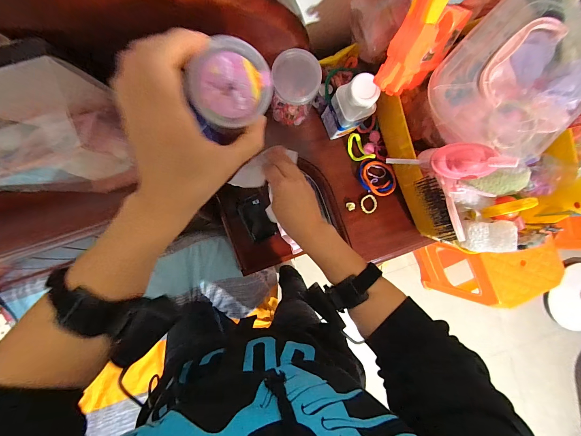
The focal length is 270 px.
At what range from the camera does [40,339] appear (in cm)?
22.5

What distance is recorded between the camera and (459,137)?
320 millimetres

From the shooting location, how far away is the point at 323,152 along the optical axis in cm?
47.5

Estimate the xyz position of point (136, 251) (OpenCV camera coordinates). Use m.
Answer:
(-0.137, 0.030, 0.244)

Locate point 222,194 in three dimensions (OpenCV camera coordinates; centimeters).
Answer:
(-16.9, -5.9, 68.5)

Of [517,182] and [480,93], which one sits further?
[517,182]

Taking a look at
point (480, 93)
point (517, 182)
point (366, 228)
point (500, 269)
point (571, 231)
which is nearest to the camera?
point (480, 93)

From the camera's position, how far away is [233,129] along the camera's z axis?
230mm

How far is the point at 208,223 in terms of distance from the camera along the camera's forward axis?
0.740 metres

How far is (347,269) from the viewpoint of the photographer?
1.208ft

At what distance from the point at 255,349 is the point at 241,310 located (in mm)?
430

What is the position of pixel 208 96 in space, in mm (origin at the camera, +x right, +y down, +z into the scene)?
(-63, -94, 213)

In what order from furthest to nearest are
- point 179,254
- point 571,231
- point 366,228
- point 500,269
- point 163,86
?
point 571,231 → point 500,269 → point 179,254 → point 366,228 → point 163,86

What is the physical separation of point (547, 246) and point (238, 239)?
1.017 meters

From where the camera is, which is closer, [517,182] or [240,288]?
[517,182]

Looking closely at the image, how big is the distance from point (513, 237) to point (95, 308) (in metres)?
0.447

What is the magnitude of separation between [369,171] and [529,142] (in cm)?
21.4

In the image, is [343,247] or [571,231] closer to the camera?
[343,247]

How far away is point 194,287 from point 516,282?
42.01 inches

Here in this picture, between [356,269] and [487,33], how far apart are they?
31.2 centimetres

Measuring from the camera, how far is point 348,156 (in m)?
0.471

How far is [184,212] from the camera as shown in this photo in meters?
0.245

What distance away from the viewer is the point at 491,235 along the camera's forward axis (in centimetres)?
34.7
